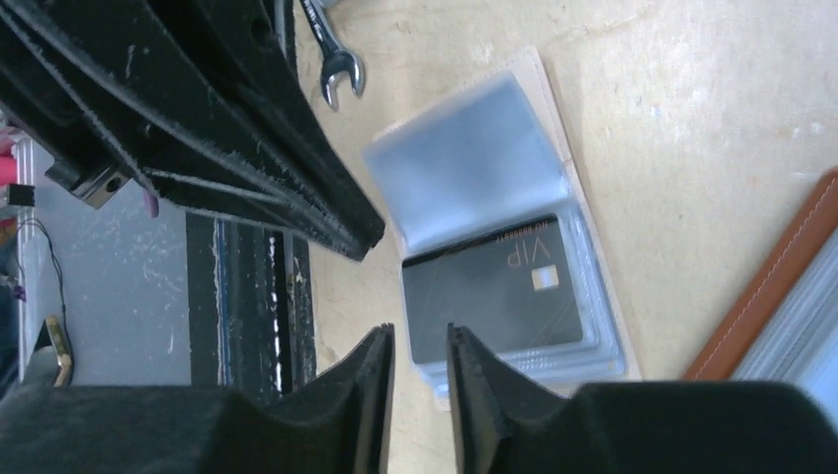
> With x right, y up, z forward as the camera axes, give the position of the brown wallet relative to the gripper's fingertips in mm.
[130, 40, -6]
> Using the camera's axis convention (x right, y up, z forward), give the vector in mm that goes from the gripper's fingertips to the dark grey credit card.
[31, 16, 48]
